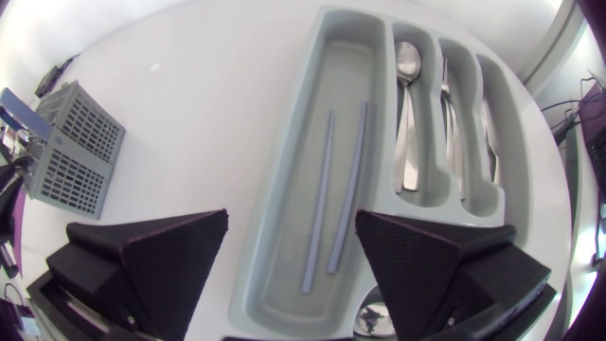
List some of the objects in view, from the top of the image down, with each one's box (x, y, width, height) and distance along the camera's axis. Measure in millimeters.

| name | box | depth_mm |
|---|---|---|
| gray cutlery tray | [229, 7, 299, 332] | 257 |
| silver spoon | [392, 42, 29, 151] | 224 |
| silver fork | [441, 57, 25, 142] | 195 |
| blue chopstick | [328, 101, 40, 172] | 178 |
| blue chopstick | [302, 110, 32, 184] | 189 |
| silver spoon | [353, 302, 43, 36] | 129 |

